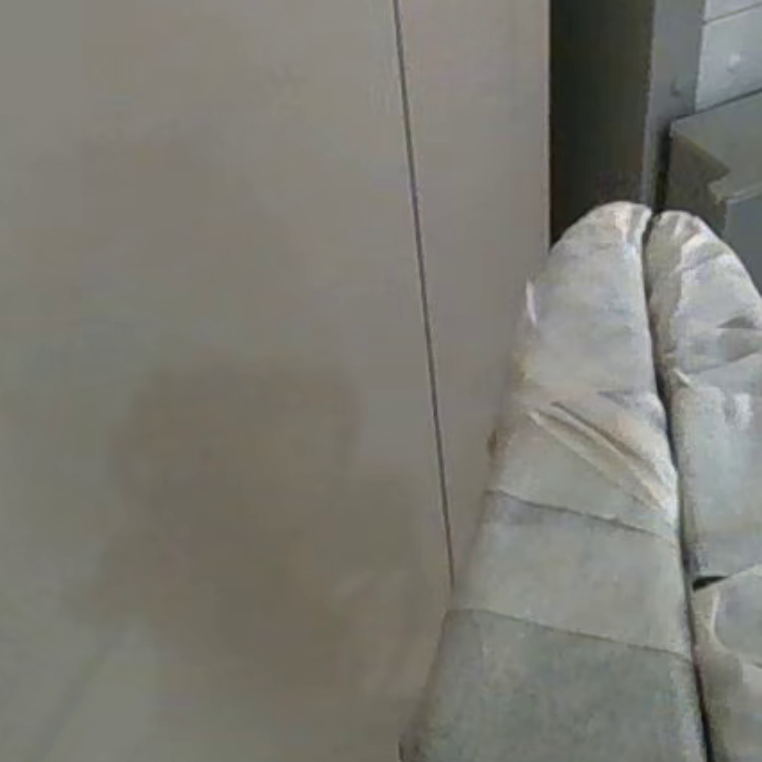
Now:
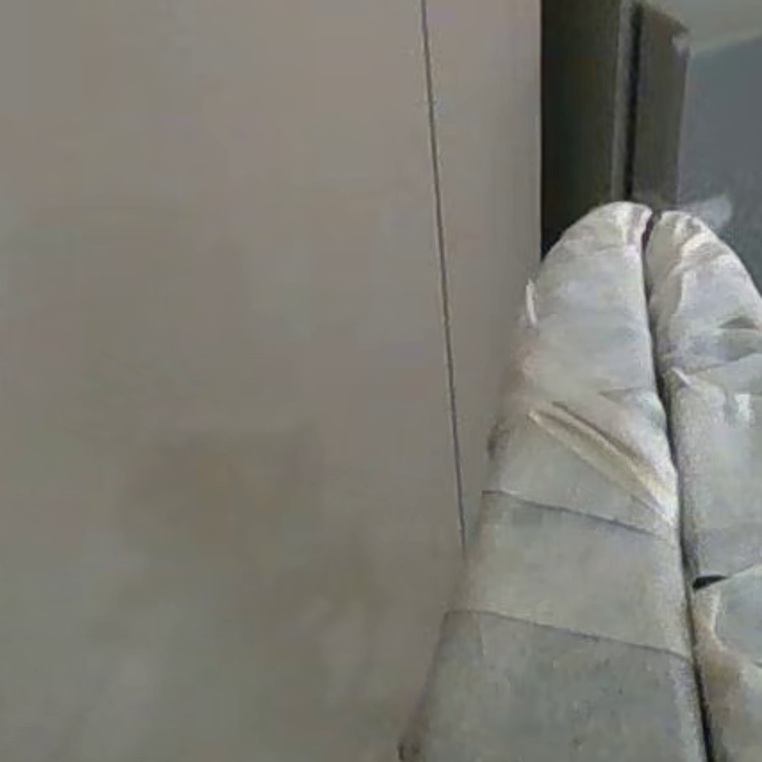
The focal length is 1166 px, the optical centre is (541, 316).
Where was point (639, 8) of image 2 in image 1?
[668, 134]
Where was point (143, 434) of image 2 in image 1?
[87, 634]
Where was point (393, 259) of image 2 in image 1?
[379, 419]
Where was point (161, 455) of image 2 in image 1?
[110, 652]
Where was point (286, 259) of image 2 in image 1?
[251, 435]
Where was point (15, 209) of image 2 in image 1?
out of view
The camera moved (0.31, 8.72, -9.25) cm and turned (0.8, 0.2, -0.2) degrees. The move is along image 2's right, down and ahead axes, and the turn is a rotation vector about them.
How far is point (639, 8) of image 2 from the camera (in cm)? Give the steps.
Same point in image 1: (668, 134)
Lens distortion: small
Corrected for the turn = (668, 134) rotated by (-0.8, -0.2, 0.2) degrees = (664, 151)
Parallax in y = 151 - 8 = 143 px
Pixels from centre = 151 - 316 = -165 px
Depth = (focal length · move down - pixels from centre · move ahead) / parallax = (1166 · 8.72 - (-165) · (-9.25)) / 143 = (10167.52 - 1526.25) / 143 = 8641.27 / 143 = 60.4 cm
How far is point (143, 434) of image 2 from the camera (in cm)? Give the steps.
Same point in image 1: (87, 634)
Lens distortion: small
Corrected for the turn = (87, 634) rotated by (-0.8, -0.2, 0.2) degrees = (79, 650)
Parallax in y = 650 - 434 = 216 px
Pixels from centre = 650 - 316 = 334 px
Depth = (focal length · move down - pixels from centre · move ahead) / parallax = (1166 · 8.72 - 334 · (-9.25)) / 216 = (10167.52 - (-3089.5)) / 216 = 13257.02 / 216 = 61.4 cm
